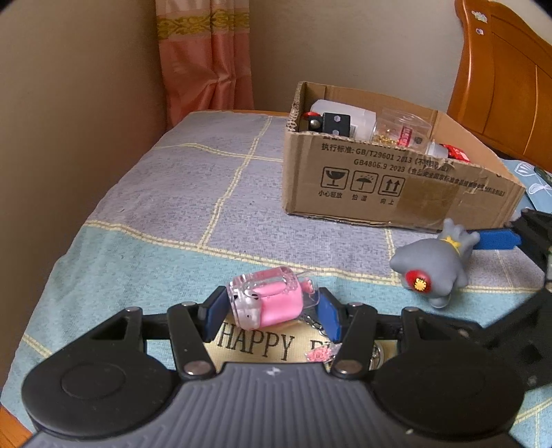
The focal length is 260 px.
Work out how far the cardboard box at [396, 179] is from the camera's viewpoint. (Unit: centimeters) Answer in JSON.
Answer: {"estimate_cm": 18.6}
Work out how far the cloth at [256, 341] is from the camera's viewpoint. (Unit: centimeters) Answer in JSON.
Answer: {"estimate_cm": 14.7}
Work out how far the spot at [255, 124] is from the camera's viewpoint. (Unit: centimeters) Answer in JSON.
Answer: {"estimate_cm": 37.2}
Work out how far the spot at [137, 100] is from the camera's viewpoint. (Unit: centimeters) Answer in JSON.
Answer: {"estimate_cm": 49.5}
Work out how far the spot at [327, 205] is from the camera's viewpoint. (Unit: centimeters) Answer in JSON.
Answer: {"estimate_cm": 21.4}
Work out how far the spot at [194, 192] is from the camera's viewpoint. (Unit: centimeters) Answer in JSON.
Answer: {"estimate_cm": 24.3}
